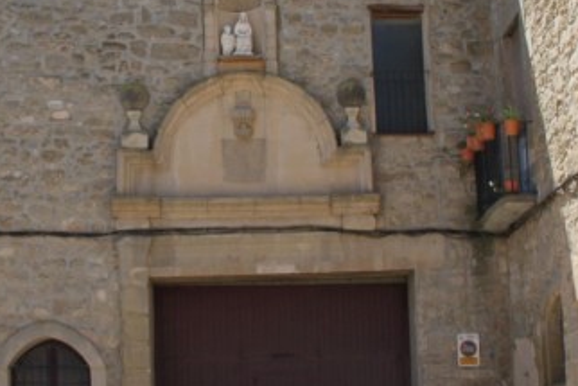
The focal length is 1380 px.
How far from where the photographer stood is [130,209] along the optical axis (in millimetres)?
13887

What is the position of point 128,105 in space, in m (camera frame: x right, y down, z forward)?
(-1.65, -0.91, 14.11)

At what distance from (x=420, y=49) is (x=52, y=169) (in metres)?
4.11

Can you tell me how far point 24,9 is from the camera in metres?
14.3

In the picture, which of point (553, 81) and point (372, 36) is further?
point (372, 36)

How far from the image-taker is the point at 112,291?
45.5 feet

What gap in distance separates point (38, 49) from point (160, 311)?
9.97 feet

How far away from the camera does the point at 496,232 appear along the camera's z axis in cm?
1424

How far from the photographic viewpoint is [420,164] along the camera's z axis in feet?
47.1

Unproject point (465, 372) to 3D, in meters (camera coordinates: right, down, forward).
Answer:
(1.75, 1.78, 14.08)

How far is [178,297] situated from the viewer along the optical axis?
14474 millimetres

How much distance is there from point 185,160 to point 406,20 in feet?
9.42

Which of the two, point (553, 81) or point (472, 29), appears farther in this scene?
point (472, 29)

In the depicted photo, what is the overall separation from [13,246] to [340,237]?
332 centimetres

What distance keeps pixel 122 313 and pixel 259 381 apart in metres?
1.66

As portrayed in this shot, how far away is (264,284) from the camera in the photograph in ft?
47.6

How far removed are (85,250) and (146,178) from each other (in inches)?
37.8

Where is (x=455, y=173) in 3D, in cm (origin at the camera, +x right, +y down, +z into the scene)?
(169, -21, 1437)

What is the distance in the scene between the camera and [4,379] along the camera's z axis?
537 inches

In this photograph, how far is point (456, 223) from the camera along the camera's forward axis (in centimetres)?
1427
